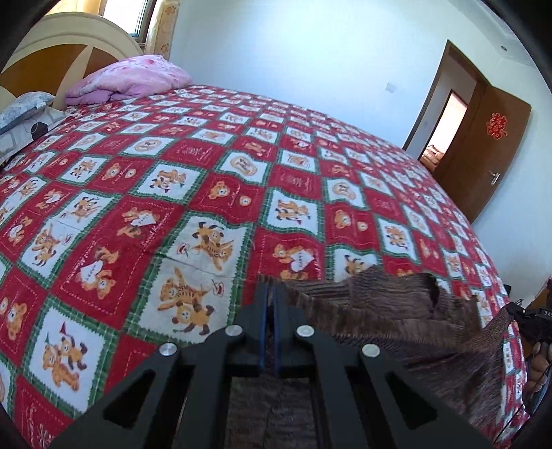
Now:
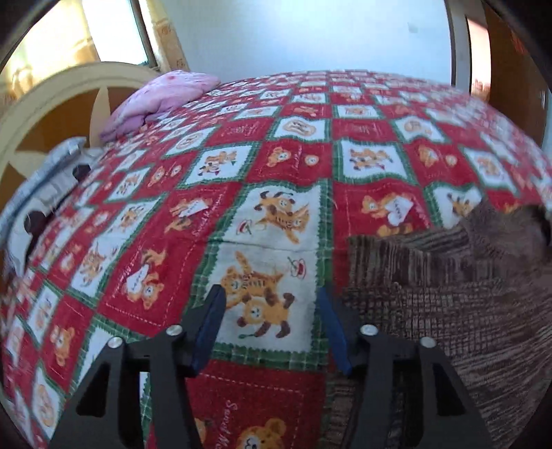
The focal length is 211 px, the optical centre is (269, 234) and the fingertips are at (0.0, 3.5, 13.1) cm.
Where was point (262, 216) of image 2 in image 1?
[197, 243]
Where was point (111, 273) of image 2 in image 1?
[66, 259]
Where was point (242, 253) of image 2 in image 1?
[179, 269]
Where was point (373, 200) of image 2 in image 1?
[283, 249]
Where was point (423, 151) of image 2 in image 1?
[340, 214]
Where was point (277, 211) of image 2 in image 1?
[209, 241]
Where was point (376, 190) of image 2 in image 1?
[288, 241]
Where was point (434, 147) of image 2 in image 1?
[351, 213]
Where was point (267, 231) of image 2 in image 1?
[200, 256]
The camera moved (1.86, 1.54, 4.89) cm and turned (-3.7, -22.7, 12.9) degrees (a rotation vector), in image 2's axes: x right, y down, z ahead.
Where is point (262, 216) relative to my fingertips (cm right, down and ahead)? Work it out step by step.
Match in image 1: (197, 243)
Lens distortion: too large to triangulate
Depth by eye: about 16.0 cm
Right of the camera = (x - centre x) * depth / focal length = (262 - 269) * 16.0 / 211 = -0.5 cm
Down from the camera = (y - centre y) * depth / focal length = (216 - 234) * 16.0 / 211 = -1.4 cm
From the fingertips = (right, down, depth) - fingertips = (-0.5, -1.4, 16.0) - (0.0, 3.5, 13.1) = (-0.5, -4.9, 2.9) cm
Would closing now pinch that exact spot? no
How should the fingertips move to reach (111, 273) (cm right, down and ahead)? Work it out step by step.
Match in image 1: (66, 259)
Lens distortion: too large to triangulate
Depth by eye: about 14.5 cm
Right of the camera: about -13.9 cm
Down from the camera: about 3.5 cm
From the fingertips = (right, down, depth) - fingertips = (-13.9, 3.5, 14.5) - (0.0, 3.5, 13.1) = (-13.9, 0.0, 1.4) cm
Would closing now pinch that exact spot? no
